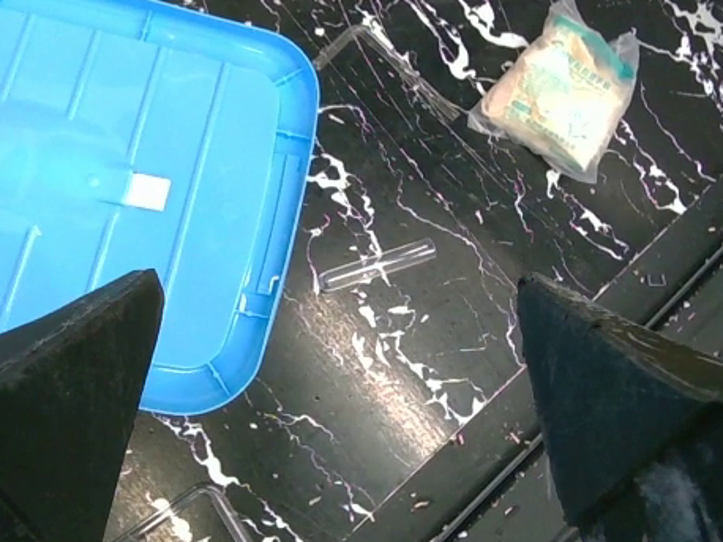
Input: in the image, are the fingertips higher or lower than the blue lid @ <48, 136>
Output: lower
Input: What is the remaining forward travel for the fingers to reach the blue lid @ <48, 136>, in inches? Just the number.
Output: 7.3
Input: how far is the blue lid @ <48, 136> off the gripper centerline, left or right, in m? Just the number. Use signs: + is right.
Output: -0.176
